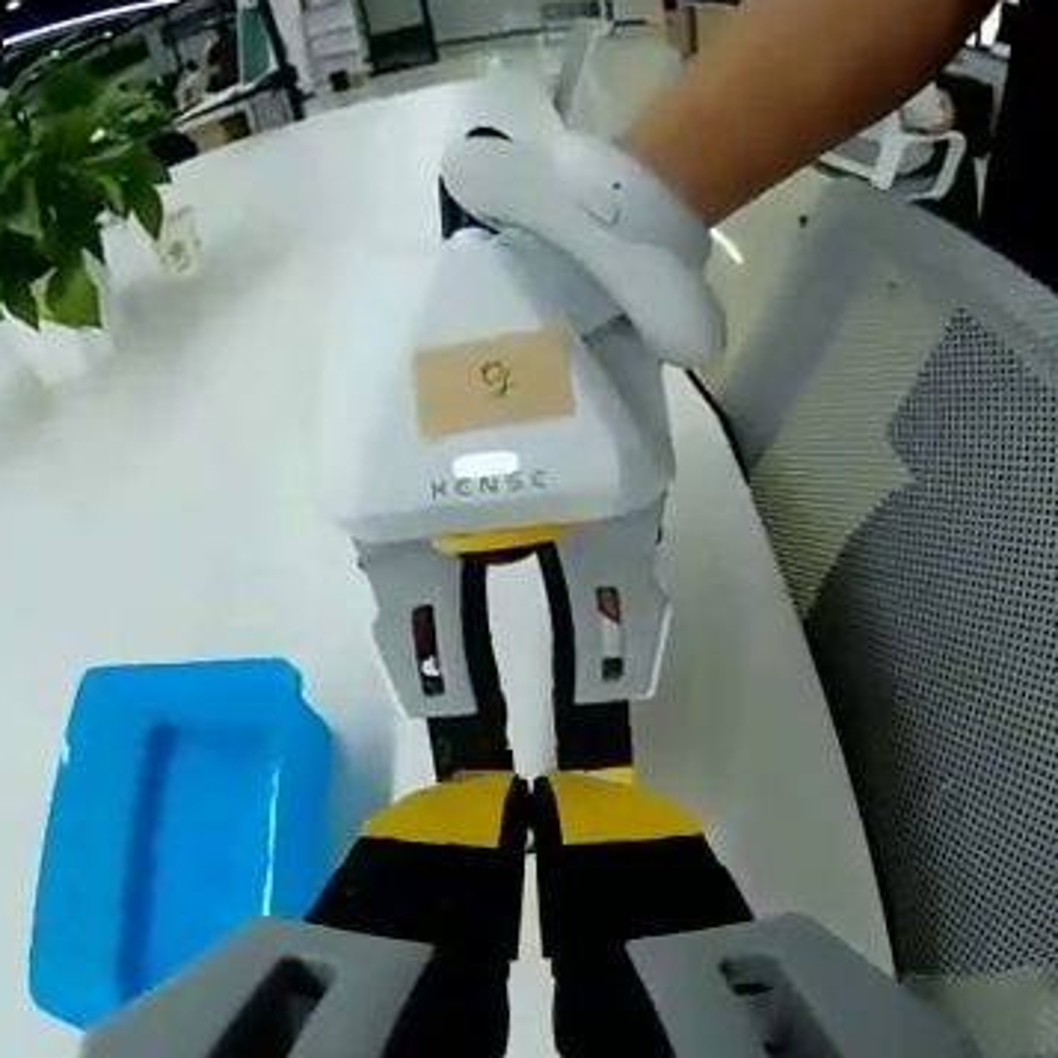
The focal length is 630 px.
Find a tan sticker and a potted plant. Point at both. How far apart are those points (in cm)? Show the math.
Tan sticker: pixel (490, 383), depth ≈ 9.9 cm
Potted plant: pixel (60, 161), depth ≈ 39.8 cm
Gap across the image ≈ 51.1 cm
Depth gap = 39.8 − 9.9 = 29.9 cm
Straight-line distance = √(gap across the image² + depth gap²) = √(51.1² + 29.9²) = 59.2 cm
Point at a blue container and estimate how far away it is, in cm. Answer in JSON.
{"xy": [188, 828], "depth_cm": 22.7}
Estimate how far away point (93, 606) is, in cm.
33.0
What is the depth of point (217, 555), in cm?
34.7
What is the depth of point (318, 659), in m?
0.290
